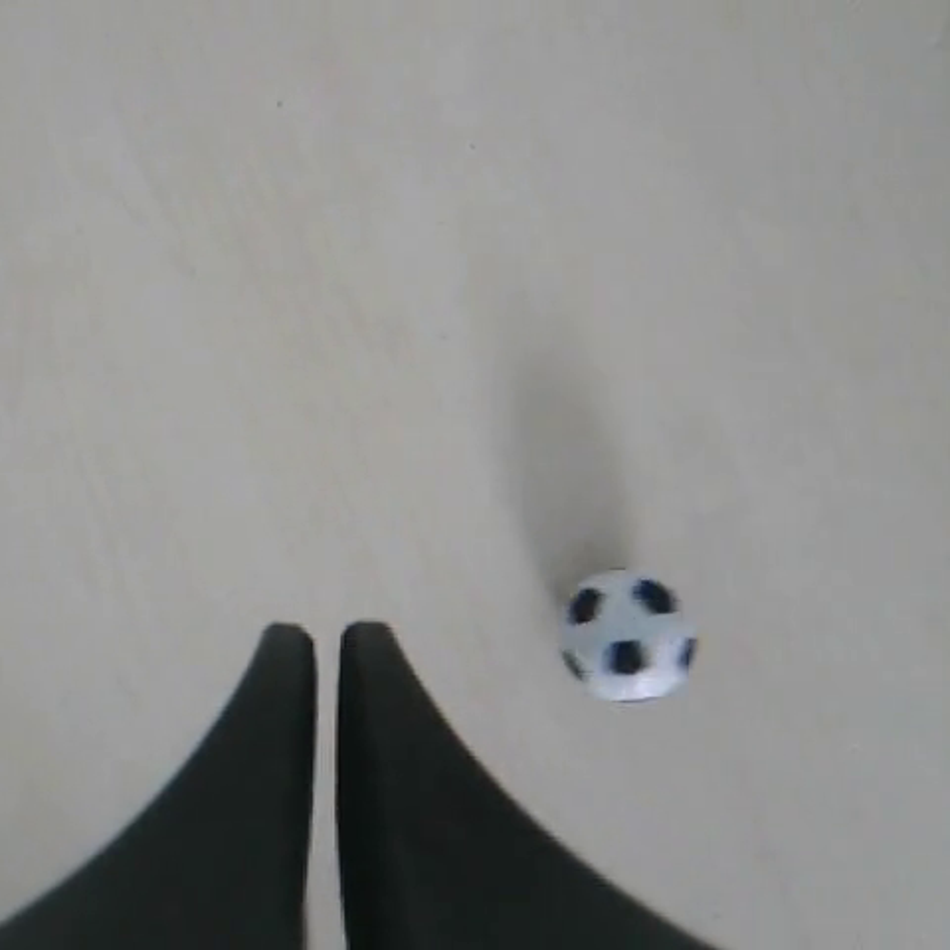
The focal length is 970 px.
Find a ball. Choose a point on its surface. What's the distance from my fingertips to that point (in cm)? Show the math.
Where the fingertips would meet: pixel (332, 693), depth ≈ 12.0 cm
Ball: pixel (630, 636), depth ≈ 26.7 cm
Forward = object depth − fingertip depth = 26.7 − 12.0 = 14.7 cm
Right of the fingertips ≈ 8.1 cm
Down from the fingertips ≈ 2.3 cm
Distance = √(forward² + right² + down²) = √(14.7² + 8.1² + 2.3²) = 16.9 cm
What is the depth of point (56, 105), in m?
0.268
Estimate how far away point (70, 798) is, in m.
0.276
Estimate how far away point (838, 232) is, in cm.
28.6
